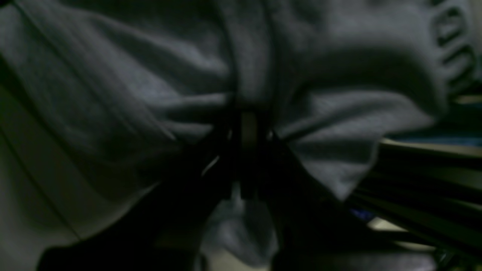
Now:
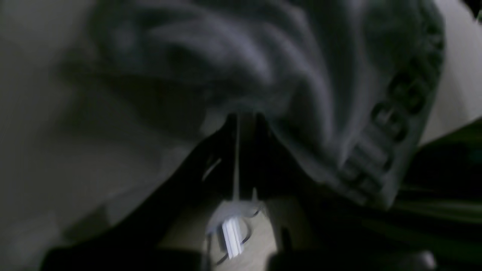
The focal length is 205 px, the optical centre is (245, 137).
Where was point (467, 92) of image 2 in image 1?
out of view
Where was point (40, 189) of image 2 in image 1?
out of view
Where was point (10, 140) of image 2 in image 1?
out of view
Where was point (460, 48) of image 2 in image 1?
out of view
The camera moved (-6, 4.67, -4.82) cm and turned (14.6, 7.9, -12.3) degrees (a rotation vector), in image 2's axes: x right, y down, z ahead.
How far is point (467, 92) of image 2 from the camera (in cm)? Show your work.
Same point in image 1: out of view, so can't triangulate
Depth ≈ 27.6 cm
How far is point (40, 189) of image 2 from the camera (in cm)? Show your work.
Same point in image 1: out of view, so can't triangulate
Depth ≈ 10.6 cm
